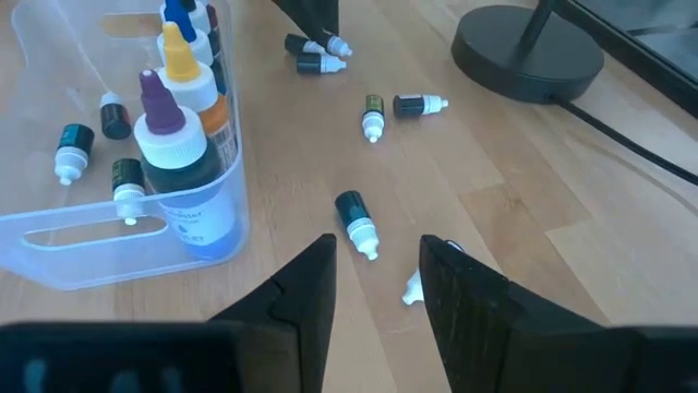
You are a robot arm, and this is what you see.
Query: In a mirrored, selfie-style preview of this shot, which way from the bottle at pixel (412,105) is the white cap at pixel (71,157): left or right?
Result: right
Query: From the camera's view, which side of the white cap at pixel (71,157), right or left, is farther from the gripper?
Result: left
